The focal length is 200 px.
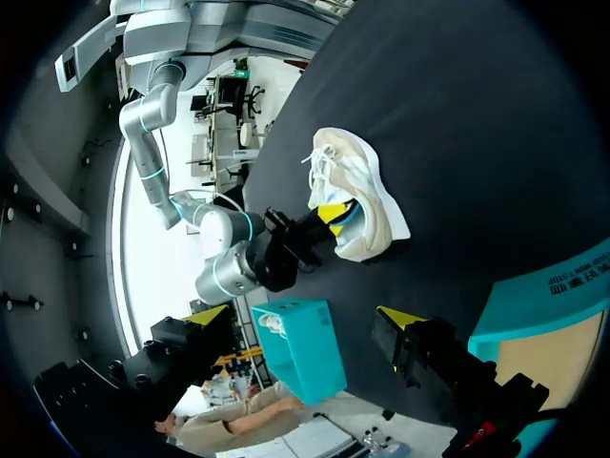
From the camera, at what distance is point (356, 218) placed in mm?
302

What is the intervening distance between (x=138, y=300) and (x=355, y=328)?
133.40 inches

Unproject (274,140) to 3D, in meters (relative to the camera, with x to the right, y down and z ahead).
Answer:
(-0.113, -0.358, 0.711)

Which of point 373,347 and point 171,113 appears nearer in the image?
point 373,347

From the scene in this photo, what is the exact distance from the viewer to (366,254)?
28.2 cm

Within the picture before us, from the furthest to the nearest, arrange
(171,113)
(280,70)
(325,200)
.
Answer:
(280,70), (171,113), (325,200)

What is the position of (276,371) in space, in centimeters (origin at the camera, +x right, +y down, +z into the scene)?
(-10.8, 55.7, 67.5)

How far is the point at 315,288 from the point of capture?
1.896 ft

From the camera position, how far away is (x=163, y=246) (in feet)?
8.816

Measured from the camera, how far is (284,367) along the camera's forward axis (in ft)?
2.302

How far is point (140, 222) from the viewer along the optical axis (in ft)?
8.396

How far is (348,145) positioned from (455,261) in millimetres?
259

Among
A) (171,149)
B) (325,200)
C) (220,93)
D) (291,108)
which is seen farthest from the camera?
(220,93)

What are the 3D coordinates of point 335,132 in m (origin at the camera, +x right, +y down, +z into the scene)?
(0.062, -0.196, 0.349)

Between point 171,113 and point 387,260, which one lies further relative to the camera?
point 171,113

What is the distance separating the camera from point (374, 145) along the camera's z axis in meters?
0.331

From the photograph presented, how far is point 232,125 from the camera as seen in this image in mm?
3946

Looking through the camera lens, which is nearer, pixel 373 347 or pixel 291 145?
pixel 373 347

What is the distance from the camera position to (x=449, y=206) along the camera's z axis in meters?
0.229

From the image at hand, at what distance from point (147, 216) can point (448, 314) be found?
375.6 cm

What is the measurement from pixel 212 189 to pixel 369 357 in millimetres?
3496

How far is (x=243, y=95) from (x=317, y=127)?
3317 mm

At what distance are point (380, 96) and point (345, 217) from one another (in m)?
0.241
